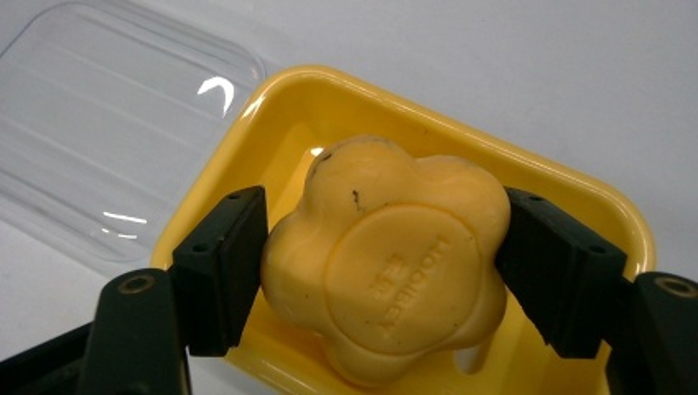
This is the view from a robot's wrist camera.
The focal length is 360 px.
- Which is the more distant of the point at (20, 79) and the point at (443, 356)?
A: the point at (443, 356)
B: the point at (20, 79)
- B
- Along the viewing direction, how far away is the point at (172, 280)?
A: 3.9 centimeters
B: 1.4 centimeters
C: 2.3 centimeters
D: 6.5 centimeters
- D
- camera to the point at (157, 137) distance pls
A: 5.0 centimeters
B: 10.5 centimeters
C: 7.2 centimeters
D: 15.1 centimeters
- D
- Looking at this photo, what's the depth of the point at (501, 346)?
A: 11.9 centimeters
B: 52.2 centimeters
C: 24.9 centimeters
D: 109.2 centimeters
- A
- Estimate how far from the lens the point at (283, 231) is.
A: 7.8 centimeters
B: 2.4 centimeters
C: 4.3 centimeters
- A
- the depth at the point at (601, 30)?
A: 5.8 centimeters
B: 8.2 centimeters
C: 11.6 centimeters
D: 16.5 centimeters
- D
